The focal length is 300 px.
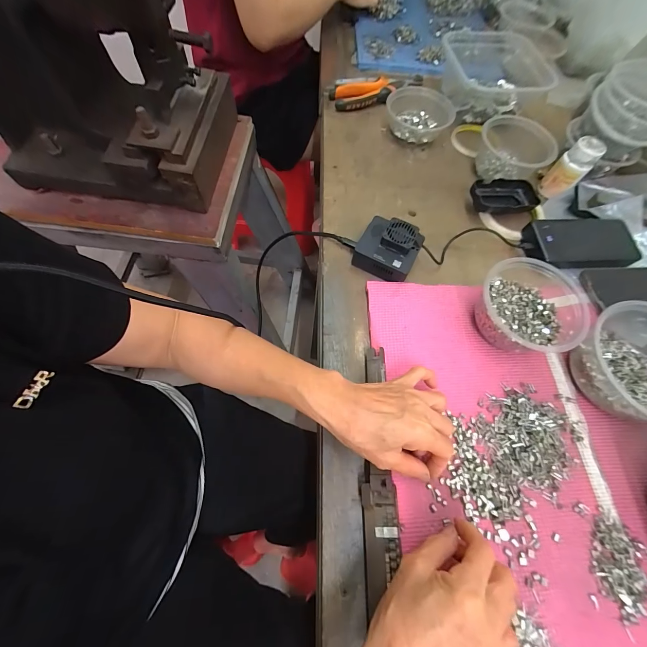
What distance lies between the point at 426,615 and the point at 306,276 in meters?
1.025

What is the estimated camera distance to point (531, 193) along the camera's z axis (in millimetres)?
490

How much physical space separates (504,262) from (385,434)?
0.251m

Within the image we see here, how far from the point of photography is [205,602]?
352 mm

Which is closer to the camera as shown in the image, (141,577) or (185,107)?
(141,577)

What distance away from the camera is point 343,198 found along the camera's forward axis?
47.8 centimetres

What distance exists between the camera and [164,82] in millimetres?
403

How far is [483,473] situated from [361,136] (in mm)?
534

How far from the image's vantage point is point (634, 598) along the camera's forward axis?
0.909 feet

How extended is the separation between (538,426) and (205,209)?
53.3 cm

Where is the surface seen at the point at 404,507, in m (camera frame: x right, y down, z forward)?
(0.080, 0.182, 0.300)

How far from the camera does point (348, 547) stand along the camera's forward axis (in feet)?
0.961

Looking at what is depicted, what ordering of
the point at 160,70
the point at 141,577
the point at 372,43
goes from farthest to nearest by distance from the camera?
1. the point at 372,43
2. the point at 160,70
3. the point at 141,577

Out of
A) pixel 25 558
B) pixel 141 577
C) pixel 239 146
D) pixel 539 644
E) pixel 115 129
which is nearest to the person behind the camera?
pixel 25 558

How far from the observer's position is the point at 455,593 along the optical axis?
0.212 meters

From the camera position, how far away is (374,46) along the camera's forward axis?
2.014 ft

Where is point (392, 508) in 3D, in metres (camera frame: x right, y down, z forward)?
(0.066, 0.176, 0.288)

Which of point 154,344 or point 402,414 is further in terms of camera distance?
point 154,344

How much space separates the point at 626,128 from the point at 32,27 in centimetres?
79.2

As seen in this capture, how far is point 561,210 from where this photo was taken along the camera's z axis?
1.605 feet

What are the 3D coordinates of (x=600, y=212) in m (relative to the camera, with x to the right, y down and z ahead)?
(0.420, -0.169, 0.460)

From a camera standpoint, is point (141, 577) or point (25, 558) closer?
point (25, 558)

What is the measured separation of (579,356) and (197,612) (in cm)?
52.6
